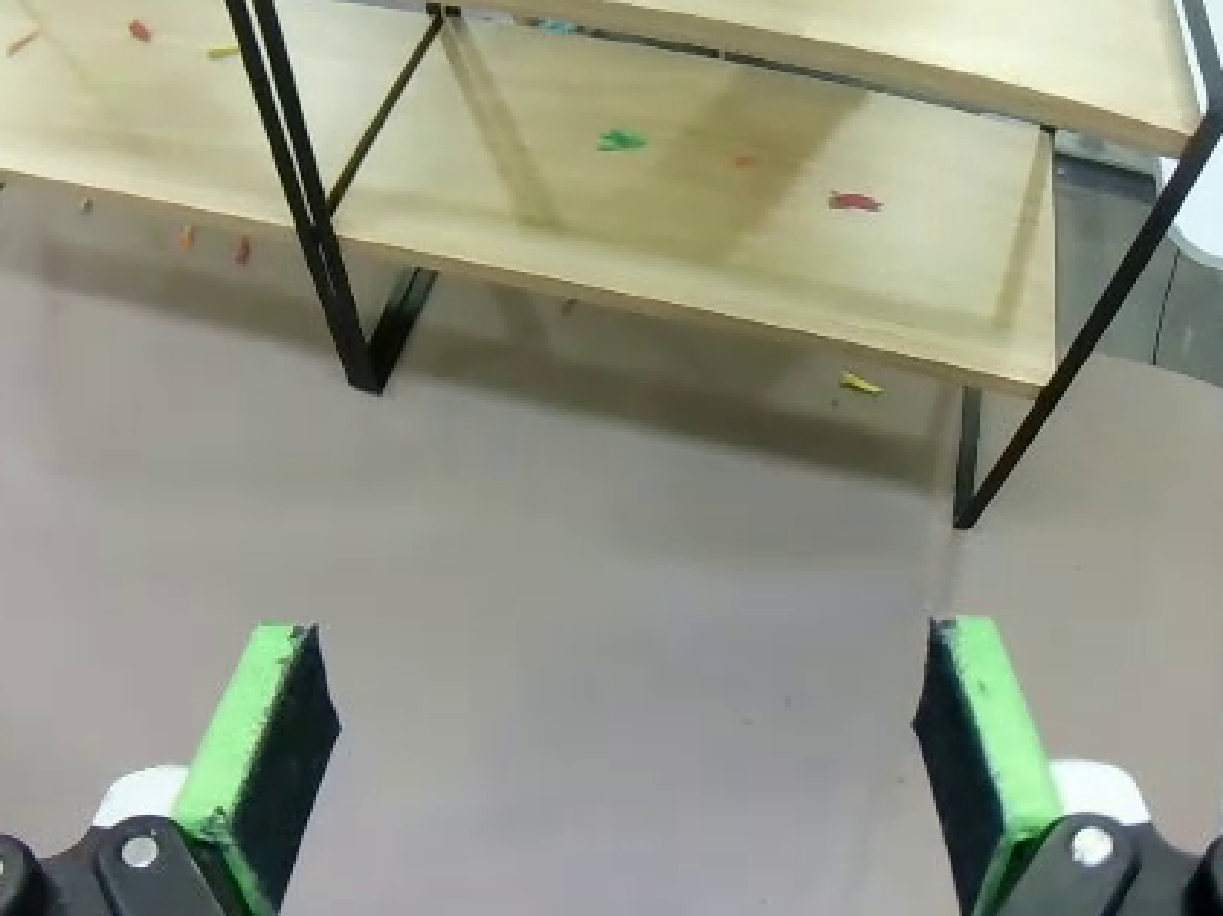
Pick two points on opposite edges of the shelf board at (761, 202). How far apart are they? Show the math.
Physical size ~ 39.2 cm
Endpoints: (390, 123), (1053, 265)
Size in the image = sqrt((1053 - 390)**2 + (265 - 123)**2) = 678 px
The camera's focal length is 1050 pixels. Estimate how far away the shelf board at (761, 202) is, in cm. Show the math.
Distance = focal length * physical size / size in the image = 1050 * 39.2 / 678 = 60.7 cm
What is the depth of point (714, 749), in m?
0.56
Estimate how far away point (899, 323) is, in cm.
52.5
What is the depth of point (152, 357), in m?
0.70
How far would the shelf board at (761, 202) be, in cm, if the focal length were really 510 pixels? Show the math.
Distance = focal length * physical size / size in the image = 510 * 39.2 / 678 = 29.5 cm
